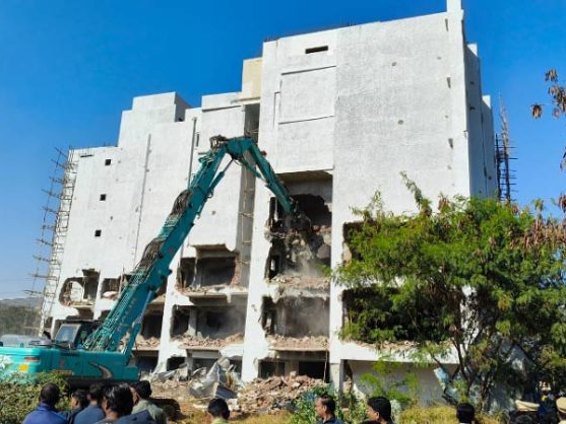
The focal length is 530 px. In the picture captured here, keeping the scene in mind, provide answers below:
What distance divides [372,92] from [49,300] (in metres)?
28.4

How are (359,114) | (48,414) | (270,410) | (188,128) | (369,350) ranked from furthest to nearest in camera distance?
1. (188,128)
2. (359,114)
3. (369,350)
4. (270,410)
5. (48,414)

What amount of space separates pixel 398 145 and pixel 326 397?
2158 cm

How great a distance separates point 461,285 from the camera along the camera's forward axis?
15.3 metres

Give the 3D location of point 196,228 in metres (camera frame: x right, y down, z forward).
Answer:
(-5.02, 0.97, 31.14)

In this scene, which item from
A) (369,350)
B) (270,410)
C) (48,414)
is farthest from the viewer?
(369,350)

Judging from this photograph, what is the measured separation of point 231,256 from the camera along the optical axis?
31049 mm

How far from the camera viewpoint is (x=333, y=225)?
84.6 ft

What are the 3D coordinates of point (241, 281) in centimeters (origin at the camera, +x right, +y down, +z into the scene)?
(-233, 391, 2996)

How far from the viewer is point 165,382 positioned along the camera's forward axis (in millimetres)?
25838

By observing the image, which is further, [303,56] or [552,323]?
[303,56]

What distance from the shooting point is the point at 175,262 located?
1236 inches

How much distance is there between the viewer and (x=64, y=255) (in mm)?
38678

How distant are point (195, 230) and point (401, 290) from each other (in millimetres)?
17617

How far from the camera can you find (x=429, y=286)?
15761mm

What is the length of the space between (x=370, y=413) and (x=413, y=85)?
23.8 meters

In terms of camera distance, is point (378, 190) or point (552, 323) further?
point (378, 190)

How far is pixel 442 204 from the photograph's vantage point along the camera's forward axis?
16.3 meters

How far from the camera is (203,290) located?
98.2ft

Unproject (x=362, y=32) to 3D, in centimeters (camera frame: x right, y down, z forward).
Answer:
(432, -978, 2880)

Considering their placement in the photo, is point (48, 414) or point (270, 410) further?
point (270, 410)

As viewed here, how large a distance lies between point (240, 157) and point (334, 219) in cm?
619

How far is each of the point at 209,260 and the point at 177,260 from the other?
82.1 inches
